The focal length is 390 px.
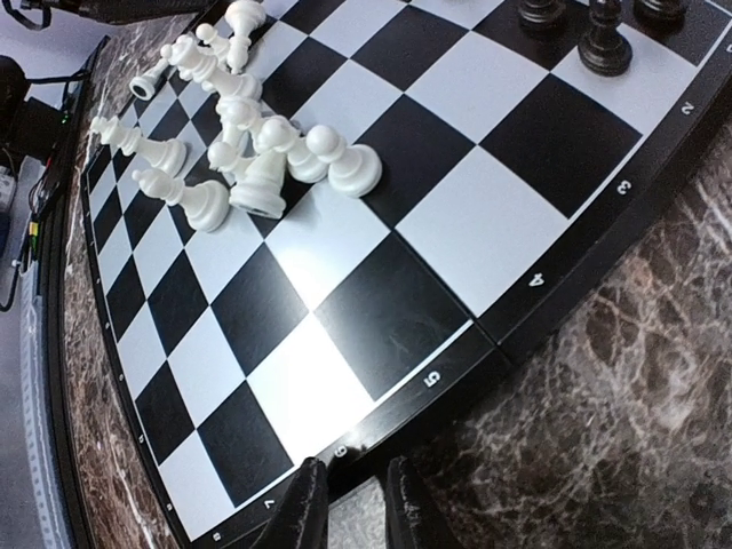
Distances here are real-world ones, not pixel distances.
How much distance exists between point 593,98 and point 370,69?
0.250 feet

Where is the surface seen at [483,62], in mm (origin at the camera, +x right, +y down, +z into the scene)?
(40, -66, 105)

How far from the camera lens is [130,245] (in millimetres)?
179

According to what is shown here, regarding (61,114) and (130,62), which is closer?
(130,62)

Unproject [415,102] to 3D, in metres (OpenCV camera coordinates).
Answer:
(0.019, -0.054, 0.113)

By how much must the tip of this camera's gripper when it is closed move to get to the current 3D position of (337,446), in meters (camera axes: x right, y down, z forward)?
(-0.005, -0.007, 0.002)

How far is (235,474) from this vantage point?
0.362ft

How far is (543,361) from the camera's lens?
0.092 metres

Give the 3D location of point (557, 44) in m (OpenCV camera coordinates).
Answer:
(0.062, -0.071, 0.095)

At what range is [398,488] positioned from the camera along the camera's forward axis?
0.078 m

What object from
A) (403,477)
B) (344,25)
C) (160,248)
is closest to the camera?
(403,477)

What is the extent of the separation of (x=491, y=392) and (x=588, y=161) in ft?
0.214

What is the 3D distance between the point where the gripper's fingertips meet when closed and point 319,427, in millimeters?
16

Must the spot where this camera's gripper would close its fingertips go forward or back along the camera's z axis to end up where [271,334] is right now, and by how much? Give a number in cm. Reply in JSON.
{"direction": "forward", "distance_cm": 2.3}

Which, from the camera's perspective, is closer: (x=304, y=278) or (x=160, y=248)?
(x=304, y=278)

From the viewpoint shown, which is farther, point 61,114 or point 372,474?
point 61,114

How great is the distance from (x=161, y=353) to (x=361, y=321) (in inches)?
3.62

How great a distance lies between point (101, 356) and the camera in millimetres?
198

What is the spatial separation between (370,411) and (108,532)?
208mm

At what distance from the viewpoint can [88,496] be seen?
0.605 feet

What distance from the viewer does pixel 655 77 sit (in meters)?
0.079

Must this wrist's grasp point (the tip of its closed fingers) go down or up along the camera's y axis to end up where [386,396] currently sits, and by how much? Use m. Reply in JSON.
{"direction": "up", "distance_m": 0.022}

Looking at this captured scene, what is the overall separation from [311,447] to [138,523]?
14.1cm

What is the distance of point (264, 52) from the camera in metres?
0.164

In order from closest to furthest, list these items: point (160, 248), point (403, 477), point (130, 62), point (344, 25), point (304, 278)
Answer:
point (403, 477) < point (304, 278) < point (344, 25) < point (160, 248) < point (130, 62)

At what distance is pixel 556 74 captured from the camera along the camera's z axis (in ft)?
0.306

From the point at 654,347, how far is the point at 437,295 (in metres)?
0.059
